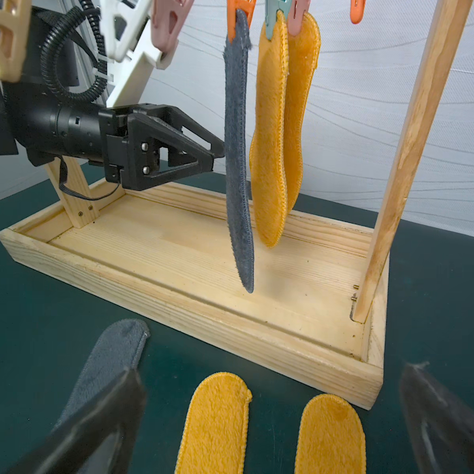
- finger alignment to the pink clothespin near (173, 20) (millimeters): left 77, up 133
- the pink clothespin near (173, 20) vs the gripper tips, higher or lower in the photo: higher
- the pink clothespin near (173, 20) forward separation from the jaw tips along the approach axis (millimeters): 194
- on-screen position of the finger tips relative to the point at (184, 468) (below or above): above
